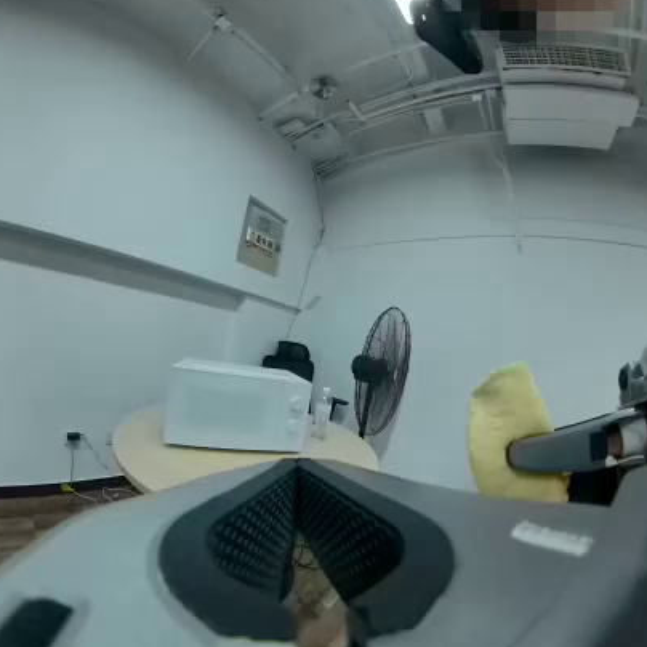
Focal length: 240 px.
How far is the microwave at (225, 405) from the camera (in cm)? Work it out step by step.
True span ≈ 44.9 cm
Edges: (167, 400), (306, 413)
Apparent span = sqrt((306 - 167)^2 + (413 - 400)^2) = 140 px
Depth = focal length * true span / apparent span = 240 * 44.9 / 140 = 77.0 cm
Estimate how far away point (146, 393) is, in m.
1.480
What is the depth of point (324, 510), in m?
0.087
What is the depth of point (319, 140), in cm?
187.2
